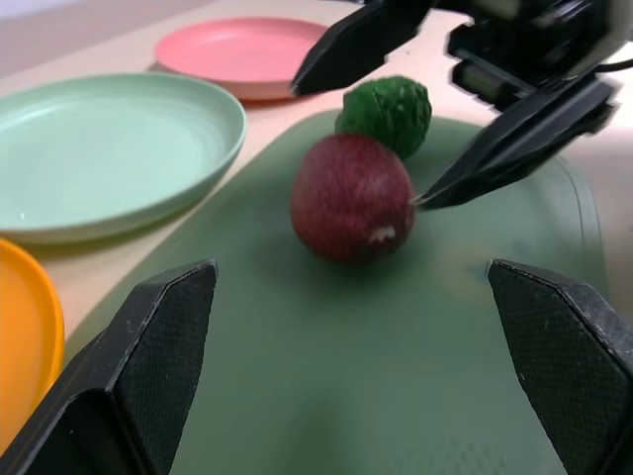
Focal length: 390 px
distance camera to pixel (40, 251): 20.8 cm.
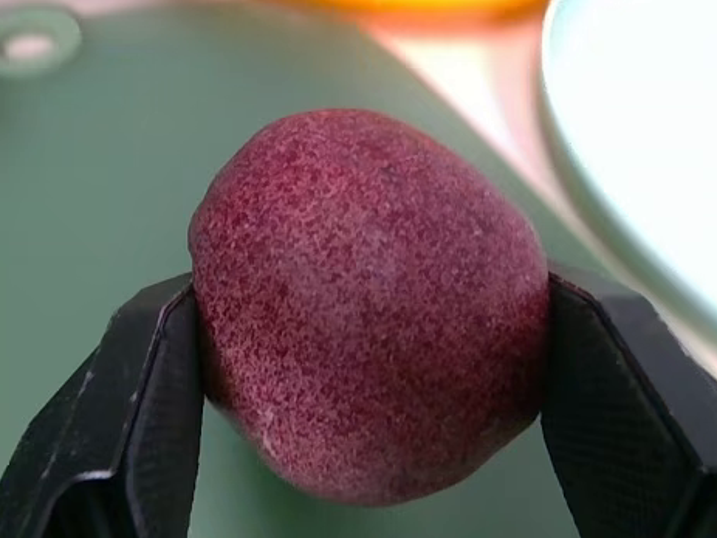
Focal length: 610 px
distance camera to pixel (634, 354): 7.1 cm.
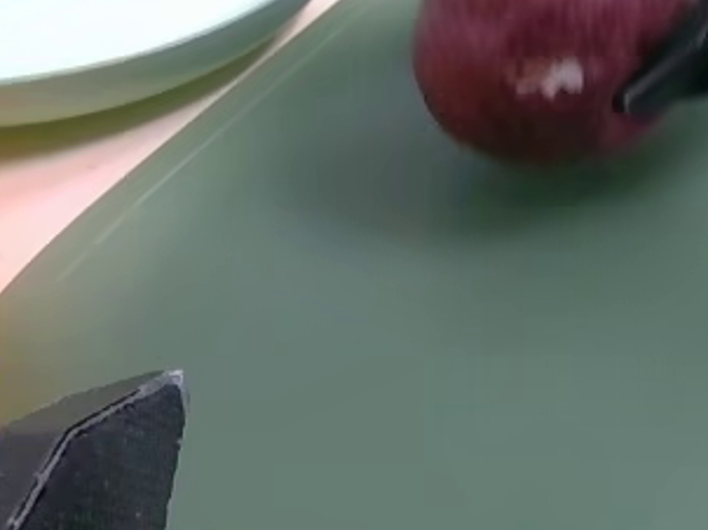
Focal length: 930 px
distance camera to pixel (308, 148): 23.3 cm.
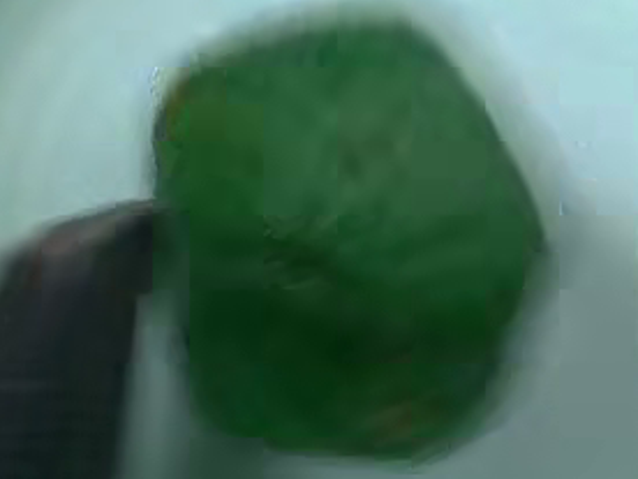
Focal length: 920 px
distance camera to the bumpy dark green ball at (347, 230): 10.3 cm.
